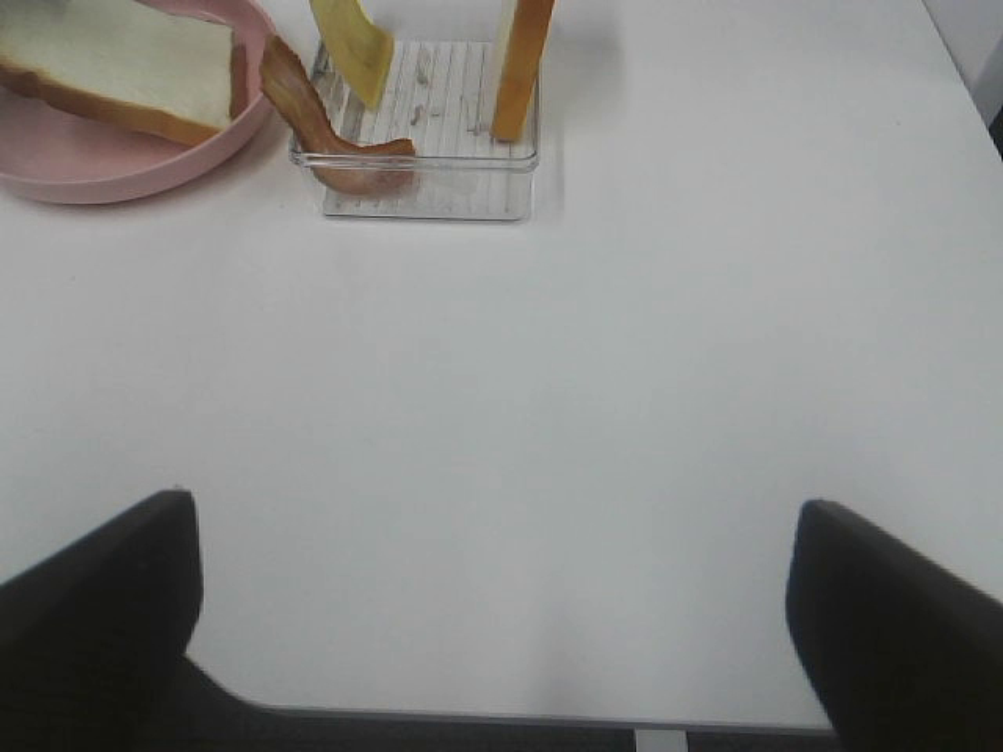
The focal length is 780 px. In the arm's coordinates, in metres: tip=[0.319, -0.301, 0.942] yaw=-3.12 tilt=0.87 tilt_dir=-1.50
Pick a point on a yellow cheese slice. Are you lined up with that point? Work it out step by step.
Yellow cheese slice: at (361, 47)
Going straight down, the gripper lands at: (519, 692)
Offset right in the picture ≈ -0.094 m
Offset up in the picture ≈ 0.377 m
Picture right, in the arm's axes = (cos(yaw), sin(yaw)) = (cos(-3.12), sin(-3.12)) = (-1.000, -0.022)
Picture up, in the arm's axes = (-sin(yaw), cos(yaw)) = (0.022, -1.000)
Move = offset right * picture right + offset up * picture up = -0.094 * (-1.000, -0.022) + 0.377 * (0.022, -1.000) = (0.102, -0.375) m
Goal = tip + move = (0.319, -0.301) + (0.102, -0.375) = (0.421, -0.676) m
Distance to move = sqrt(0.102^2 + (-0.375)^2) = 0.389 m
Lined up (within 0.02 m)? 0.389 >= 0.02, so no
